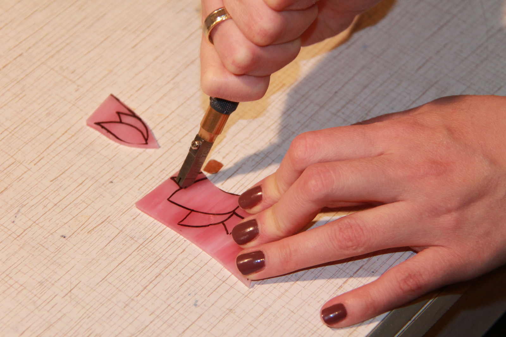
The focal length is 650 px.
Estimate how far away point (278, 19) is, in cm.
31.7
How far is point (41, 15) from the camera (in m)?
0.449
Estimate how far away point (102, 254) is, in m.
0.355
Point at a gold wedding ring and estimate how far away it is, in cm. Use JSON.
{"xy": [214, 21], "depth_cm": 33.2}
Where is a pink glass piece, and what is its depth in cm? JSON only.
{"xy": [199, 217], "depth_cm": 37.2}
